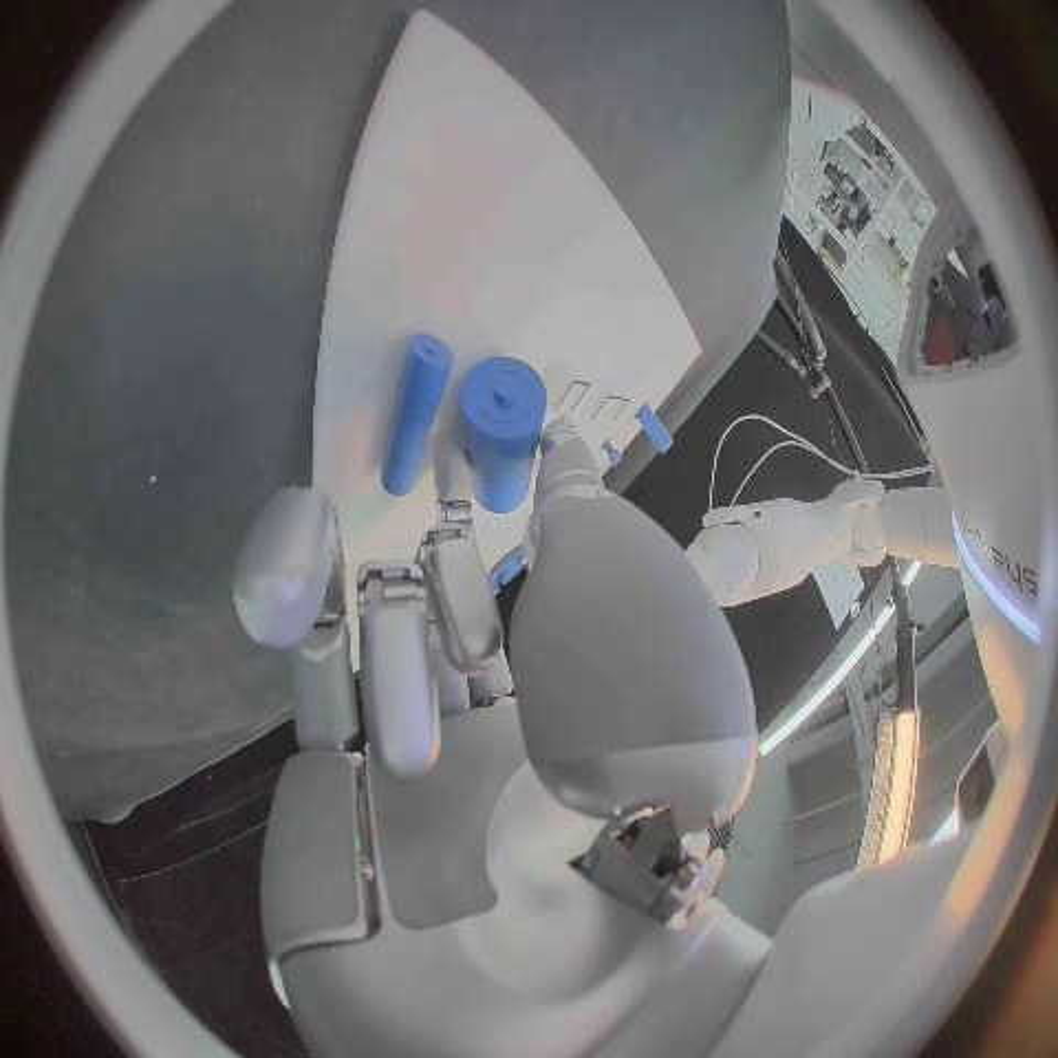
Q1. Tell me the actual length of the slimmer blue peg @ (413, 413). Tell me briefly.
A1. Best guess, 4.9 cm.

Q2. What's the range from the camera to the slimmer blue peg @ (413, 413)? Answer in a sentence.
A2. It's roughly 8.5 cm from the lens.

